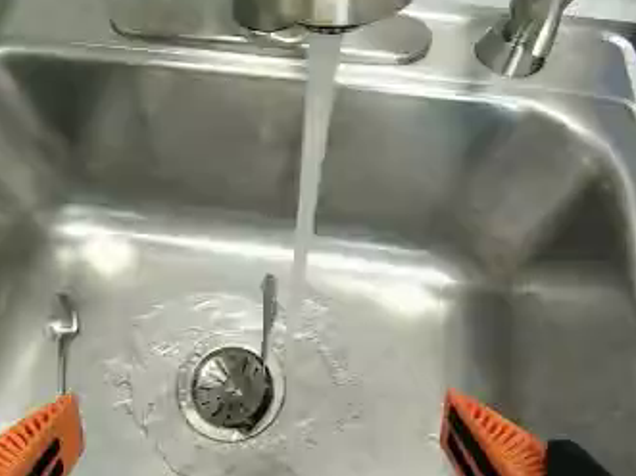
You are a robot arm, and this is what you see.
(1) Answer this for the image: the faucet lever @ (531, 22) closer to the camera than the point at (195, 169)? True or false?
Solution: True.
(2) Is it the case that the point at (629, 261) lies farther from the camera than the point at (10, 382)? True or false?
Solution: False.
(3) Find the distance between the faucet lever @ (531, 22) and the point at (594, 267). Answer in a sentence.
Solution: The vector from the faucet lever @ (531, 22) to the point at (594, 267) has a length of 0.182 metres.
(4) how far away is the point at (594, 267) from the camera in this shot
Answer in a sentence.
Solution: The z-distance from the camera to the point at (594, 267) is 0.355 metres.
(5) How far is the point at (529, 384) from me, looking through this camera? Answer in a sentence.
Solution: By my estimate, the point at (529, 384) is 0.410 metres from the camera.
(6) Give me the range from the camera to the point at (619, 160). Answer in a sentence.
Solution: The point at (619, 160) appears at a camera distance of 0.369 metres.
(7) the depth at the point at (191, 25)? Answer in a sentence.
Solution: The estimated depth of the point at (191, 25) from the camera is 0.390 metres.
